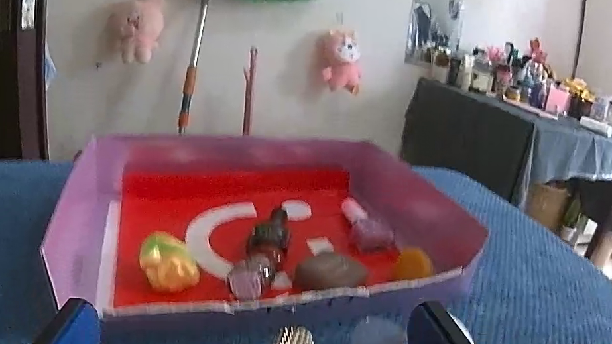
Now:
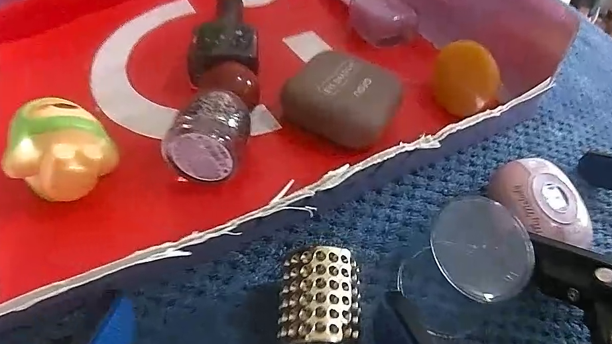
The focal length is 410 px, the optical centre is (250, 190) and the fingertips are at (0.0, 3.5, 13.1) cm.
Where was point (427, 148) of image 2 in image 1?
[362, 296]
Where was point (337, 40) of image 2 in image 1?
[340, 246]
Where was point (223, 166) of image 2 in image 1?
[255, 292]
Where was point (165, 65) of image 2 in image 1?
[232, 242]
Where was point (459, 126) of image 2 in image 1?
[386, 288]
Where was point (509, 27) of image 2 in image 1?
[452, 242]
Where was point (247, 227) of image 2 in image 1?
[261, 313]
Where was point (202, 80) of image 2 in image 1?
[252, 251]
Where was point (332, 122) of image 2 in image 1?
[320, 283]
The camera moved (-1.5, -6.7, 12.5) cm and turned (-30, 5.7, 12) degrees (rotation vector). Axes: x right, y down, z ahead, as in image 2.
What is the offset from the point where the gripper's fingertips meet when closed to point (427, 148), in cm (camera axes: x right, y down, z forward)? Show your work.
In image 1: (362, 296)
Lens distortion: large, but it mostly cancels out here
Corrected for the turn = (362, 296) rotated by (30, -5.7, -12) degrees = (317, 56)
Shift in x = 317 − 427 = -110 px
Pixels from centre = 317 − 250 = 67 px
Depth = (focal length × move right − pixels from centre × move ahead) / shift = (410 × (-1.5) − 67 × 12.5) / (-110) = (-615 − 837.5) / (-110) = -1452.5 / (-110) = 13.2 cm
Right of the camera ≈ 6.1 cm
Down from the camera ≈ -1.5 cm
From the fingertips = (right, down, depth) − fingertips = (6.1, -1.5, 13.2) − (0.0, 3.5, 13.1) = (6.1, -5.0, 0.1) cm
Between the fingers? no
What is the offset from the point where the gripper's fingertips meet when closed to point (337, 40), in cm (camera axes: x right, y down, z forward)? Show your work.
In image 1: (340, 246)
Lens distortion: small
Corrected for the turn = (340, 246) rotated by (30, -5.7, -12) degrees = (289, 7)
Shift in x = 289 − 337 = -48 px
Pixels from centre = 289 − 250 = 39 px
Depth = (focal length × move right − pixels from centre × move ahead) / shift = (410 × (-1.5) − 39 × 12.5) / (-48) = (-615 − 487.5) / (-48) = -1102.5 / (-48) = 23.0 cm
Right of the camera ≈ 5.1 cm
Down from the camera ≈ -8.9 cm
From the fingertips = (right, down, depth) − fingertips = (5.1, -8.9, 23.0) − (0.0, 3.5, 13.1) = (5.1, -12.4, 9.9) cm
Between the fingers? no
